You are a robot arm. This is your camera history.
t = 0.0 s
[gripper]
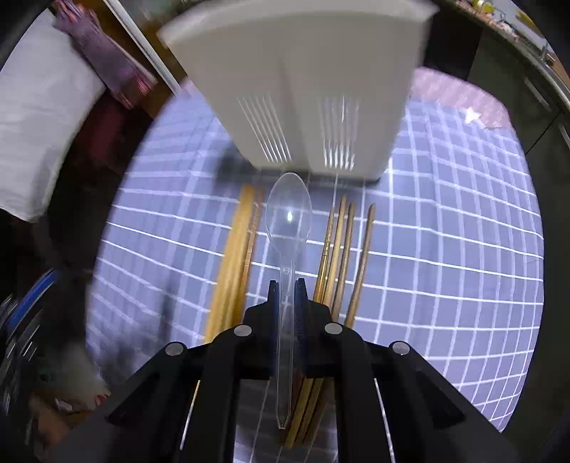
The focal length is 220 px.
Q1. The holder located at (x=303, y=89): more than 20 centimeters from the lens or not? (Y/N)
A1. N

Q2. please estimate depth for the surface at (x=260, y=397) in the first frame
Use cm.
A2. 15.5 centimeters

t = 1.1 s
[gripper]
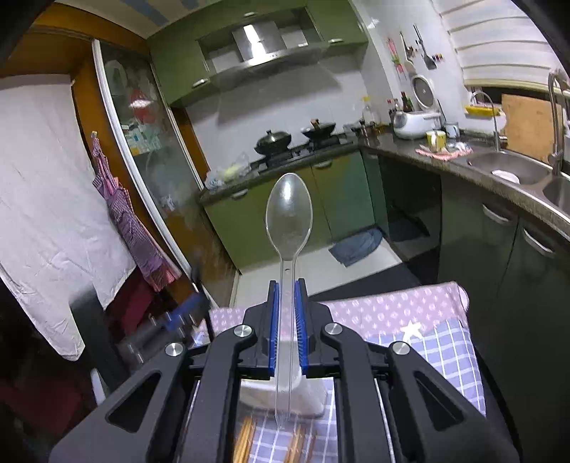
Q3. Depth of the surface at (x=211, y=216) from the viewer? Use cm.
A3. 168.2 centimeters

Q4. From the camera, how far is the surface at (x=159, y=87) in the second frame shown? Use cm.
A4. 130.0 centimeters

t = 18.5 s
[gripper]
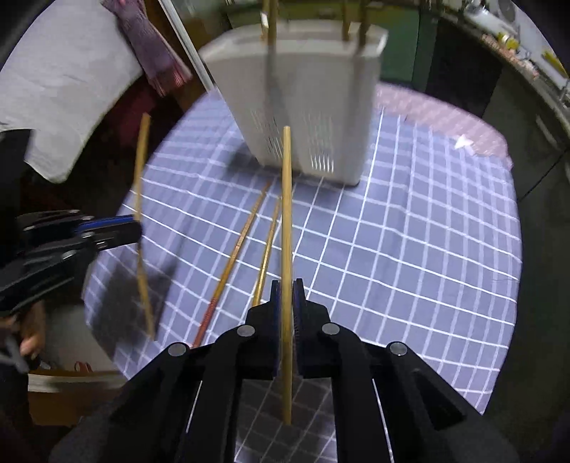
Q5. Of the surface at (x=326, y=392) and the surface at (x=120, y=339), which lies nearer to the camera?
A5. the surface at (x=326, y=392)

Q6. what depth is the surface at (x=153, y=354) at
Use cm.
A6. 19.8 centimeters

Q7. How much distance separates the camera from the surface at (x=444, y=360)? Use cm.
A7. 14.1 centimeters

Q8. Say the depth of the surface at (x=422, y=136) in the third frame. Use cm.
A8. 23.6 centimeters

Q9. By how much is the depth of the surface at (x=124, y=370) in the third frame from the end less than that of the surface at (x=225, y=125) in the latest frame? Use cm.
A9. 12.8 centimeters

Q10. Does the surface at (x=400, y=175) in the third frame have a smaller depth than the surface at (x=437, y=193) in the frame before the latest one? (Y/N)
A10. Y

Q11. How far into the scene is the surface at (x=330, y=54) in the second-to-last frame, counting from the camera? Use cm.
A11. 146.2 centimeters

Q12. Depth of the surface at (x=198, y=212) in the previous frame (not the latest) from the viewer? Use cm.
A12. 161.9 centimeters

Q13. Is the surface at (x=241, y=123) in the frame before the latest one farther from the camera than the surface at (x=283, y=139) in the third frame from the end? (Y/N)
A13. Y

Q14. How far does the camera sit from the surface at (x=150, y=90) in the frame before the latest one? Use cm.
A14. 120.3 centimeters

